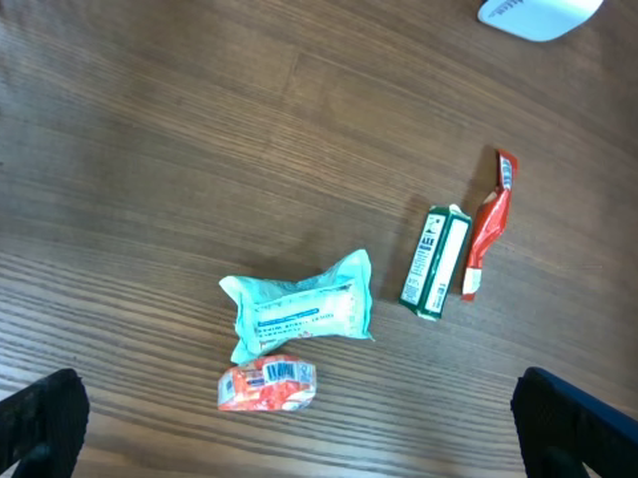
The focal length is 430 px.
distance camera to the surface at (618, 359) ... 51 cm
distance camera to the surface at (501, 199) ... 40 cm
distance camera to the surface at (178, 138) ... 33 cm
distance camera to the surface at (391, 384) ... 42 cm
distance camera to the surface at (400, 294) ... 41 cm
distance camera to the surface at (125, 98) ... 32 cm
